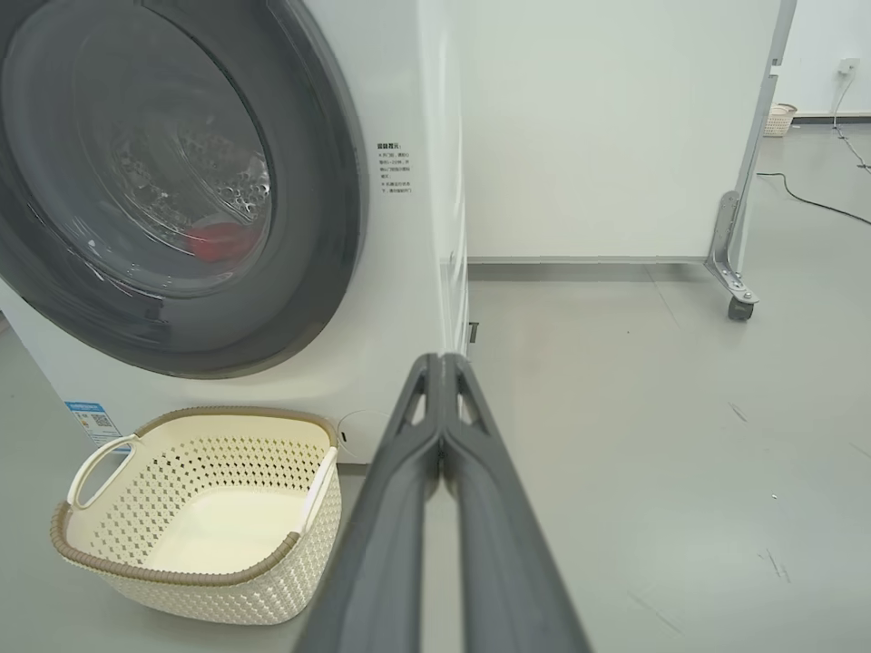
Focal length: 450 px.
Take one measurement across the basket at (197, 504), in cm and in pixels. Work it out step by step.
True size ≈ 22.9 cm
Endpoints: (186, 616), (207, 408)
Size in pixels = √((207 - 186)² + (616 - 408)²) = 209 px
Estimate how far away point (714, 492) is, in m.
0.555
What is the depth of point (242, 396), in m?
0.551
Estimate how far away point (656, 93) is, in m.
0.794
